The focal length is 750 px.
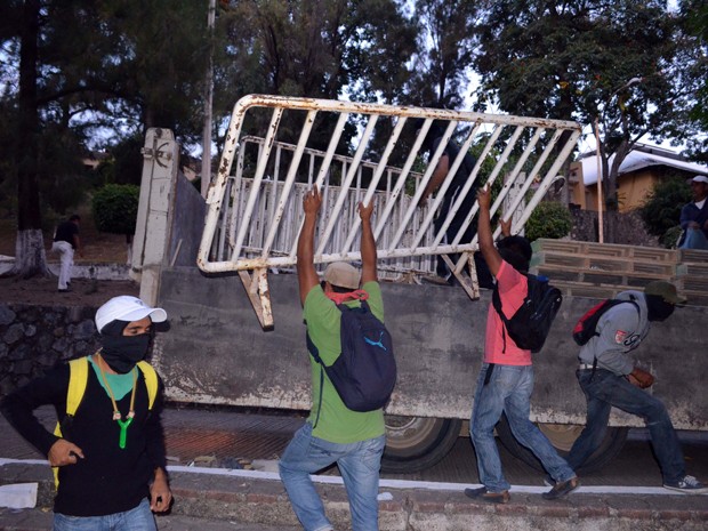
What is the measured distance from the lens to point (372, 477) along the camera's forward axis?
3650 millimetres

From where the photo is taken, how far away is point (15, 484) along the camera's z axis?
15.9 feet

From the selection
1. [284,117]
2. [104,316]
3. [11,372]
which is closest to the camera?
[104,316]

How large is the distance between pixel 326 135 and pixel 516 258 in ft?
63.1

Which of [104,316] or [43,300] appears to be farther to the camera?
[43,300]

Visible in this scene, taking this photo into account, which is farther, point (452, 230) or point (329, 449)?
point (452, 230)

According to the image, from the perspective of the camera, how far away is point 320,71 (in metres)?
23.8

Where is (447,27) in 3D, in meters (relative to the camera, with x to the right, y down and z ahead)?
(3.42, -8.73, 27.42)

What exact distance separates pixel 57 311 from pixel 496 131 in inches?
260

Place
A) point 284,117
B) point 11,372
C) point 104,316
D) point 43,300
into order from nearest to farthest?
point 104,316
point 11,372
point 43,300
point 284,117

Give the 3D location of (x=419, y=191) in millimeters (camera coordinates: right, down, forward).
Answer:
(467, -527, 5305)

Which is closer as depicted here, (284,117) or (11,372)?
(11,372)

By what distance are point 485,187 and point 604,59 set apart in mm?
21536

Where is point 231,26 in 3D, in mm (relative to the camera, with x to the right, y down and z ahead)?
(-3757, -7304, 22844)

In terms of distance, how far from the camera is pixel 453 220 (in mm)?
5863

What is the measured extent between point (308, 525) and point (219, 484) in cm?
142

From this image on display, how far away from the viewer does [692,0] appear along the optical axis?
2098 centimetres

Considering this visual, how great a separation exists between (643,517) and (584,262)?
1871 millimetres

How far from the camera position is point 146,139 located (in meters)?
4.98

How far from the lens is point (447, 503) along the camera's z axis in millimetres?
4832

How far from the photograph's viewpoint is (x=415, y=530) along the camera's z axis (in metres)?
4.83

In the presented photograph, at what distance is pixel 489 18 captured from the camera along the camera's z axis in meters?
26.8

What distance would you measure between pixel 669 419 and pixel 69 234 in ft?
35.4
